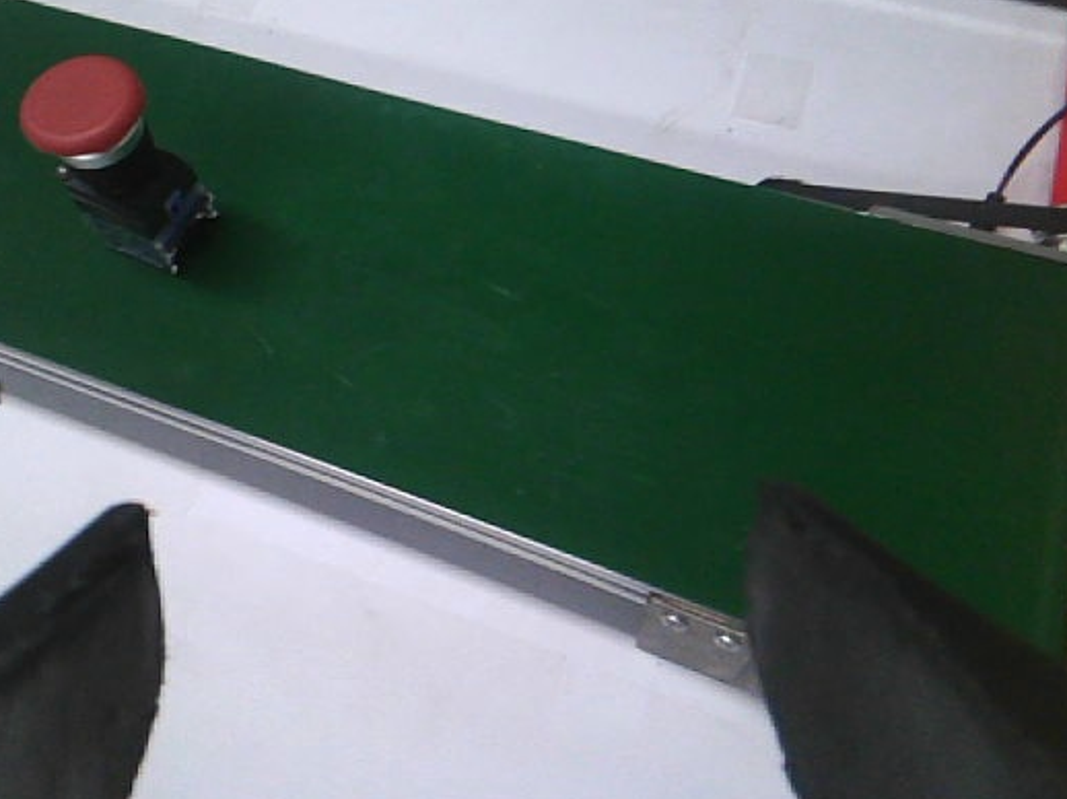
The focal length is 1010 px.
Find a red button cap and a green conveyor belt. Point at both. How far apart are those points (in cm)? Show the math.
Red button cap: at (83, 106), depth ~ 29.3 cm
Green conveyor belt: at (571, 342), depth ~ 33.3 cm
Offset in the image plane ~ 16.1 cm
Depth offset = 33.3 - 29.3 = 4.0 cm
Straight-line distance = sqrt(offset in the image plane**2 + depth offset**2) = sqrt(16.1**2 + 4.0**2) = 16.6 cm
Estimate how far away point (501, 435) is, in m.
0.320
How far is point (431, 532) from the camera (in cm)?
36.7
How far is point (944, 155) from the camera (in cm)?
43.5
